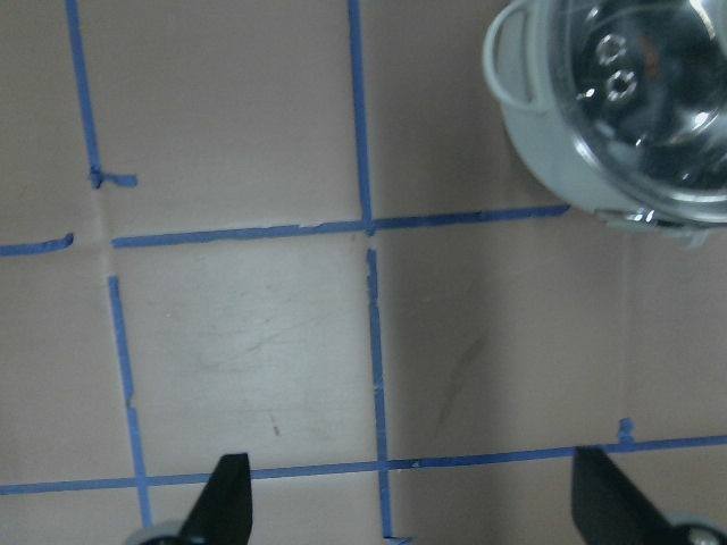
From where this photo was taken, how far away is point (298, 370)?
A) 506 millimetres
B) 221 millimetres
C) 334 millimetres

A

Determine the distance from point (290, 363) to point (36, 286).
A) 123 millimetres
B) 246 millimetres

B

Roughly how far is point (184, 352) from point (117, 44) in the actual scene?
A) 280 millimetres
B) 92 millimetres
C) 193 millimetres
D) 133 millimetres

A

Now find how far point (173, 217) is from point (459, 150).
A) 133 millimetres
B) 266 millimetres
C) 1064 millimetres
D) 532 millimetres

B

